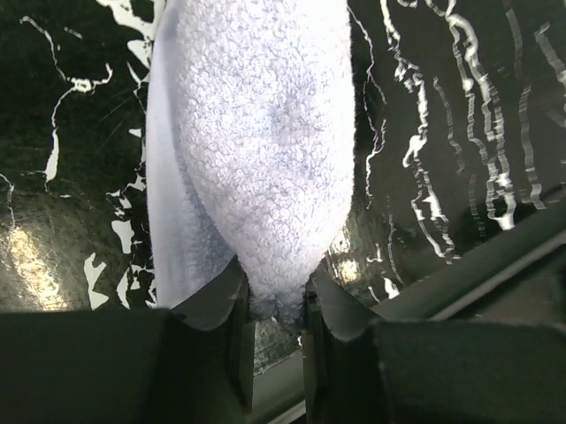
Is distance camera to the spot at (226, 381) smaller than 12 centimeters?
yes
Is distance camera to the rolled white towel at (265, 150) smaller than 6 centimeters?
no
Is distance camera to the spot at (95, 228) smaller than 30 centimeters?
yes
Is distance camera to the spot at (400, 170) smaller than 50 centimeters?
yes
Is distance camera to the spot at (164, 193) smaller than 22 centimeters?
yes
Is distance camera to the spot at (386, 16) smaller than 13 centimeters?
no
